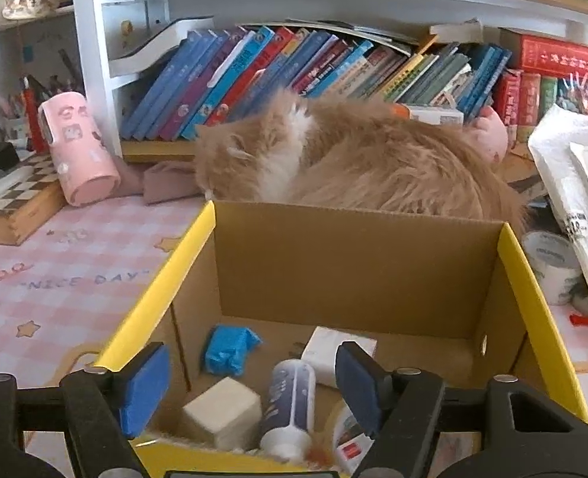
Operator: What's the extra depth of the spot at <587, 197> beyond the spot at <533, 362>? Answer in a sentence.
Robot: The spot at <587, 197> is farther by 0.209 m.
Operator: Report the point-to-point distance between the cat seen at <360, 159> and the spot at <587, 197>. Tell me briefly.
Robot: Close to 0.280 m.
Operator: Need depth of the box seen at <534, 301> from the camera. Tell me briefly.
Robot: About 0.241 m.
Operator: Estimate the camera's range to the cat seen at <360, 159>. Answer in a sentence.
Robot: That's 0.461 m.
